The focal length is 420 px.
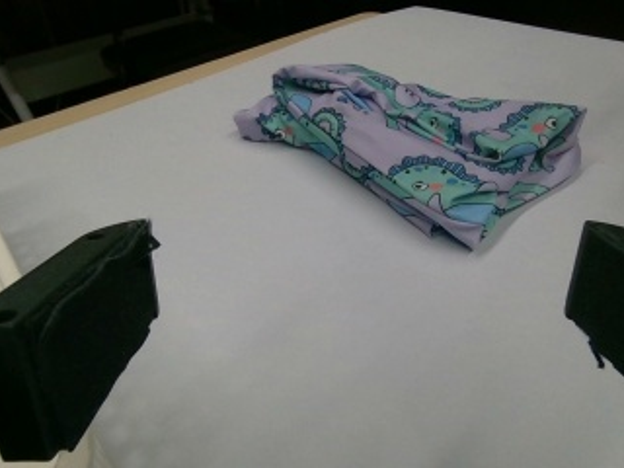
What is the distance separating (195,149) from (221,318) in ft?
0.591

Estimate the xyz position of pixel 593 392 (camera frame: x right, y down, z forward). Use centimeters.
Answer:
(11.7, 6.6, 17.0)

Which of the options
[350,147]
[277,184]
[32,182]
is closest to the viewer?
[350,147]

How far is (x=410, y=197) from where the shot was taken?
0.797ft

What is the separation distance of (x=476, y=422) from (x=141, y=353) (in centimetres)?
15.2

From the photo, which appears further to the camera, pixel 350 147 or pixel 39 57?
pixel 39 57

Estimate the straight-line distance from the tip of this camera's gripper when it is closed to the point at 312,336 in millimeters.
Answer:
104

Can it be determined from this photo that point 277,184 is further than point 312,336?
Yes

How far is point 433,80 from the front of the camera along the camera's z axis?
420 mm

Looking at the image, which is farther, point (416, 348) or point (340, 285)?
point (340, 285)

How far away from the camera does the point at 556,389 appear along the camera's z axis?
6.79 inches

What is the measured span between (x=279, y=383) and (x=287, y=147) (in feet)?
0.671

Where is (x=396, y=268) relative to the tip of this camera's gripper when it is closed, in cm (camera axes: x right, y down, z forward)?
(3.2, 1.7, 12.1)

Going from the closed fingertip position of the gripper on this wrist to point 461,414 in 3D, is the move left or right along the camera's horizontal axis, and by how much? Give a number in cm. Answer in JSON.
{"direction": "right", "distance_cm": 4.5}

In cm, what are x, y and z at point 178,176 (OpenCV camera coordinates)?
(-9.9, -4.3, 31.9)

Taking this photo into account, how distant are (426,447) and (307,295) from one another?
0.092 meters

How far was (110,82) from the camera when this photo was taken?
1.374 metres

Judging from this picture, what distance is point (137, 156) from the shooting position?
13.60 inches

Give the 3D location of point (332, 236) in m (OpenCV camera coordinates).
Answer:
(0.013, 0.002, 0.255)

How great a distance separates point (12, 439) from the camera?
6.2 cm

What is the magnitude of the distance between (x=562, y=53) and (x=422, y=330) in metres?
0.421

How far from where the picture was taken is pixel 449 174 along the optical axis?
24.5cm

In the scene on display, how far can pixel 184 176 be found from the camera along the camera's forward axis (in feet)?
1.046

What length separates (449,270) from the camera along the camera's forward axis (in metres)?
0.228

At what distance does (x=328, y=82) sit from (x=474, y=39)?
11.61 inches

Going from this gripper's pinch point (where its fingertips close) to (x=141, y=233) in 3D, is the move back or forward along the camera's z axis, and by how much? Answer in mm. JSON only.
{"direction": "back", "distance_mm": 22}

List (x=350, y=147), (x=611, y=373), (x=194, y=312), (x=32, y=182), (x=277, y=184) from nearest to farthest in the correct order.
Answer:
(x=611, y=373) → (x=194, y=312) → (x=350, y=147) → (x=277, y=184) → (x=32, y=182)
